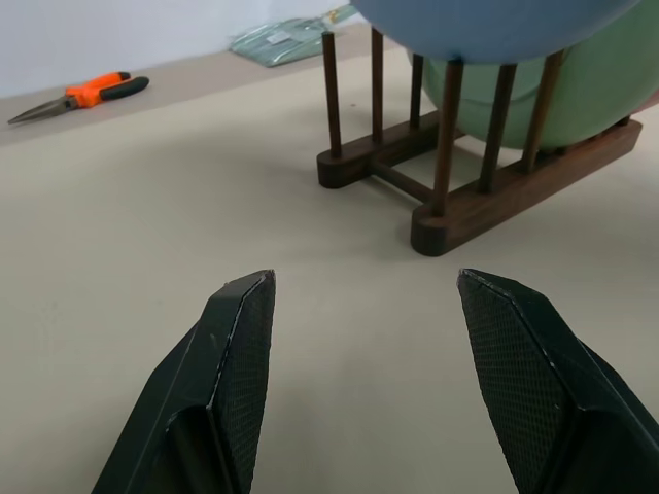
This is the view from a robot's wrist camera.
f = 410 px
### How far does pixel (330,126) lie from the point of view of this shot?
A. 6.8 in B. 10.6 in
B.

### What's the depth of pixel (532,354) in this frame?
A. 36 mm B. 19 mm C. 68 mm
C.

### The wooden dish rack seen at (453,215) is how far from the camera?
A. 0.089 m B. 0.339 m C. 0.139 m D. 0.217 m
D.

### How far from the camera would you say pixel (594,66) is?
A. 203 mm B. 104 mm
A.

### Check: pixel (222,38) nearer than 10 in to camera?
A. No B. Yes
A.

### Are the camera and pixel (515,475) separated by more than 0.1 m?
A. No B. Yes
A.

